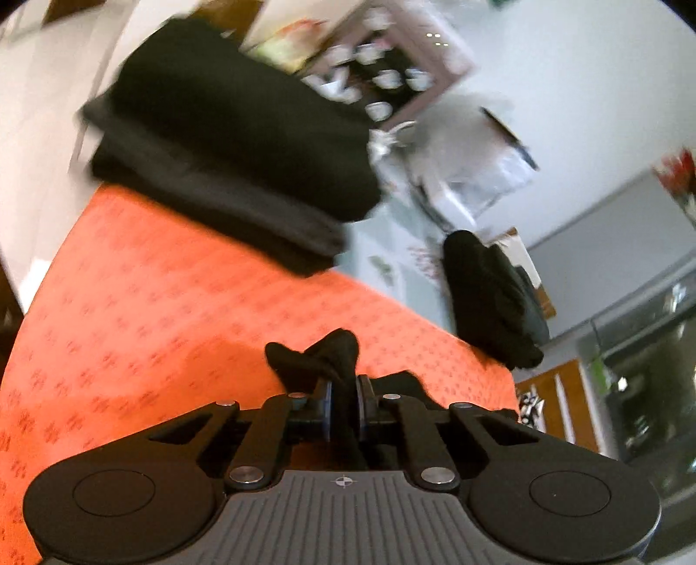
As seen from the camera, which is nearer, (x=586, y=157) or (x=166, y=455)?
(x=166, y=455)

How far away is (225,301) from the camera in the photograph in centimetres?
26.4

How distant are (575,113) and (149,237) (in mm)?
1345

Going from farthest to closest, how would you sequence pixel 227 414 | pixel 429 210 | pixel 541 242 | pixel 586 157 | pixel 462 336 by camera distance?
pixel 541 242 → pixel 586 157 → pixel 429 210 → pixel 462 336 → pixel 227 414

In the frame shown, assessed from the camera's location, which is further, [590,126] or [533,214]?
[533,214]

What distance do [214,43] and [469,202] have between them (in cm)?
69.9

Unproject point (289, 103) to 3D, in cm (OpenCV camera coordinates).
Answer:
(-5.0, -18.2, 25.3)

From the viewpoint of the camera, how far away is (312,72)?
1.932 feet

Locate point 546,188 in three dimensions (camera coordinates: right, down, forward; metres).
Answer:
(0.864, -0.489, 1.133)

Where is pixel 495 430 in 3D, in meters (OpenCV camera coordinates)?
(0.042, 0.035, 0.078)

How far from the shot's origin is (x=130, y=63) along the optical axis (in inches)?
6.13

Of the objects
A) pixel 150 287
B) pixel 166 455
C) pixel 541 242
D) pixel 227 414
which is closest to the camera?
pixel 166 455

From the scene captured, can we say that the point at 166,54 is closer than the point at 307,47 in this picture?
Yes

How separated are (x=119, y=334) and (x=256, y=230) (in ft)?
0.51

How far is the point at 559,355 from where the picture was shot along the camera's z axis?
1.22 metres

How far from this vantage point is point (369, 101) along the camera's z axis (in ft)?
2.16

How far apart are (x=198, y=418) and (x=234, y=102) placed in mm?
233

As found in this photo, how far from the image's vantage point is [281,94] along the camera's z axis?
251mm

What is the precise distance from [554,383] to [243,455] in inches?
54.33

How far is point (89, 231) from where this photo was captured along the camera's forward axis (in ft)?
0.64

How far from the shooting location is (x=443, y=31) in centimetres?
50.1

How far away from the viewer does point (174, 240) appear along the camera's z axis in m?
0.25

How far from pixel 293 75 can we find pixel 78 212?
26.5 centimetres
